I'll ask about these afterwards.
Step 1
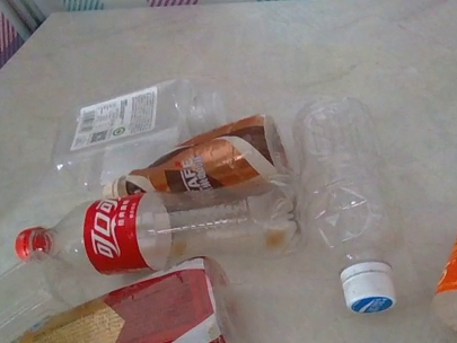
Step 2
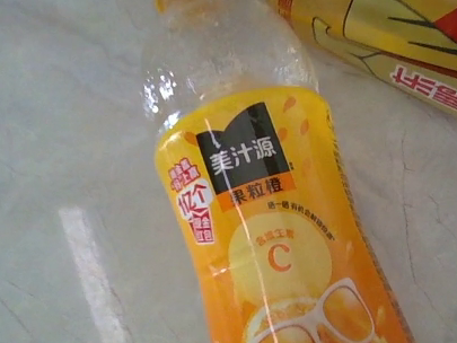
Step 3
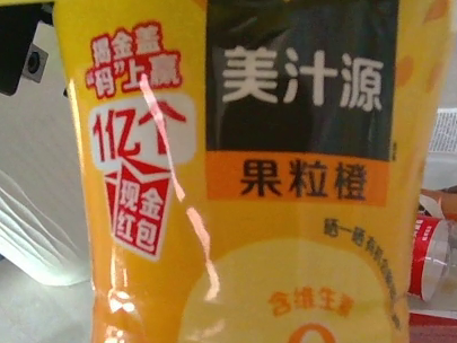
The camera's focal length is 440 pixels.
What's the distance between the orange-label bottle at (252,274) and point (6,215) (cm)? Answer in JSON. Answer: {"value_cm": 43}
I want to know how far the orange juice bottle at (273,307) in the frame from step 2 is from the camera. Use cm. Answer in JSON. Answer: {"value_cm": 11}
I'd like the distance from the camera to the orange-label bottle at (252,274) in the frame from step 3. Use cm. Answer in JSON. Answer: {"value_cm": 5}
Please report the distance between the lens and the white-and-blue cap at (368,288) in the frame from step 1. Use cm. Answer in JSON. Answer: {"value_cm": 25}
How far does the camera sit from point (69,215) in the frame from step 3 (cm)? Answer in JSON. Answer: {"value_cm": 44}
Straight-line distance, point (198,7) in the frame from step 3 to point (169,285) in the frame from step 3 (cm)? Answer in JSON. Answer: {"value_cm": 3}
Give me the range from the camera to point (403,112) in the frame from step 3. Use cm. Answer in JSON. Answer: {"value_cm": 6}
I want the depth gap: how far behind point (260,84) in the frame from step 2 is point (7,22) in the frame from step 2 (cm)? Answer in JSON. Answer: {"value_cm": 10}
